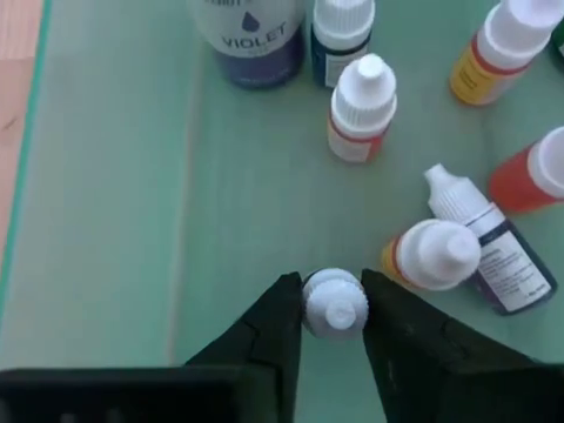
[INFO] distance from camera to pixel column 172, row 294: 138 millimeters
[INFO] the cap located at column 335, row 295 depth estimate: 86 millimeters
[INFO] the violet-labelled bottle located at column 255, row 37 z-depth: 113 millimeters
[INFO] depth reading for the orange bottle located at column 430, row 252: 91 millimeters
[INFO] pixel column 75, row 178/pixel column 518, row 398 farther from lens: pixel column 75, row 178
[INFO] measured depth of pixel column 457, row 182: 117 millimeters
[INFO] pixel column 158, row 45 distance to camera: 158 millimeters
